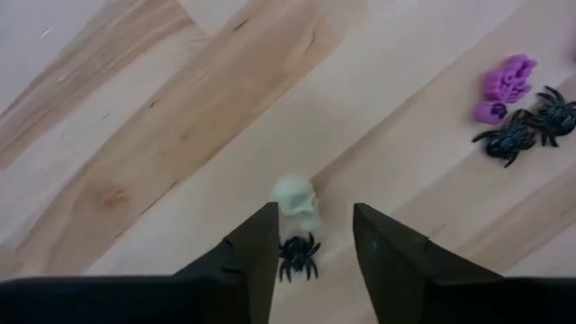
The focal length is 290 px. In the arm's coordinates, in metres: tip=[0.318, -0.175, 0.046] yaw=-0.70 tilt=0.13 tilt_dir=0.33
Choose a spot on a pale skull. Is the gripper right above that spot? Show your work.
Pale skull: pixel (297, 195)
Going straight down, the gripper lands at: (303, 178)
Error right in the image ~ -0.004 m
Error up in the image ~ -0.007 m
Image right, in the arm's axes = (cos(yaw), sin(yaw)) = (cos(-0.70), sin(-0.70)) = (0.765, -0.644)
Image up, in the arm's axes = (-sin(yaw), cos(yaw)) = (0.644, 0.765)
Move = error right * image right + error up * image up = -0.004 * (0.765, -0.644) + (-0.007) * (0.644, 0.765) = (-0.008, -0.003) m
Goal = tip + move = (0.318, -0.175) + (-0.008, -0.003) = (0.310, -0.178) m
Length of the move = sqrt((-0.008)**2 + (-0.003)**2) = 0.009 m
Lined up (within 0.02 m)? 0.009 < 0.02, so yes
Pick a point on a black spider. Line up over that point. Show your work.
Black spider: pixel (297, 256)
Going straight down, the gripper lands at: (303, 178)
Error right in the image ~ -0.003 m
Error up in the image ~ -0.048 m
Image right, in the arm's axes = (cos(yaw), sin(yaw)) = (cos(-0.70), sin(-0.70)) = (0.765, -0.644)
Image up, in the arm's axes = (-sin(yaw), cos(yaw)) = (0.644, 0.765)
Move = error right * image right + error up * image up = -0.003 * (0.765, -0.644) + (-0.048) * (0.644, 0.765) = (-0.033, -0.035) m
Goal = tip + move = (0.318, -0.175) + (-0.033, -0.035) = (0.285, -0.210) m
Length of the move = sqrt((-0.033)**2 + (-0.035)**2) = 0.048 m
Lined up before the move (within 0.02 m)? 0.048 >= 0.02, so no
